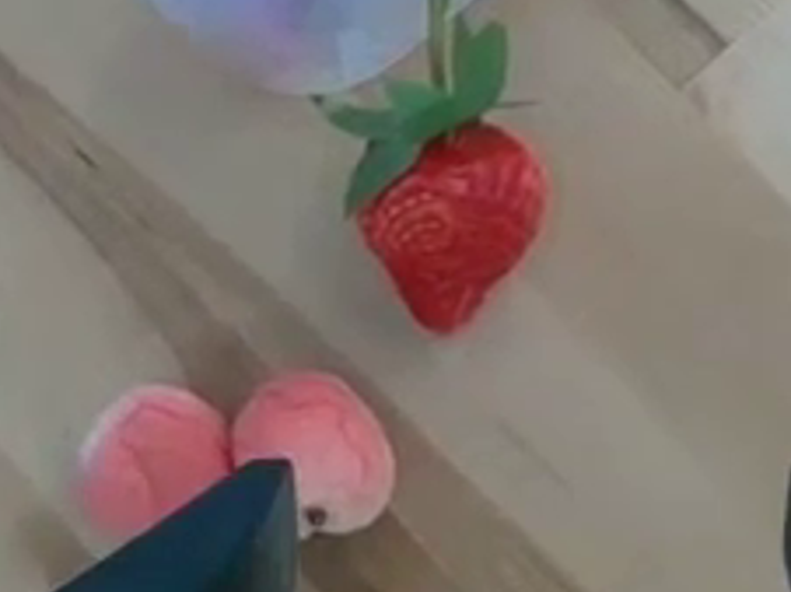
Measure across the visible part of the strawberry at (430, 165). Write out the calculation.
True size ≈ 2.8 cm
Endpoints: (349, 189), (517, 140)
Apparent size = √((517 − 349)² + (189 − 140)²) = 175 px
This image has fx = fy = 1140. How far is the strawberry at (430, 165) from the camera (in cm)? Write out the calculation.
Distance from the camera = focal length × true size ÷ apparent size = 1140 × 2.8 ÷ 175 = 18.2 cm
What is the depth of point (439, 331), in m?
0.20
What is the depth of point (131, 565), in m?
0.08
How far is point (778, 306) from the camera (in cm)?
19.9
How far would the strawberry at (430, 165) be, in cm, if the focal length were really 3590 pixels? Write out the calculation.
Distance from the camera = focal length × true size ÷ apparent size = 3590 × 2.8 ÷ 175 = 57.4 cm
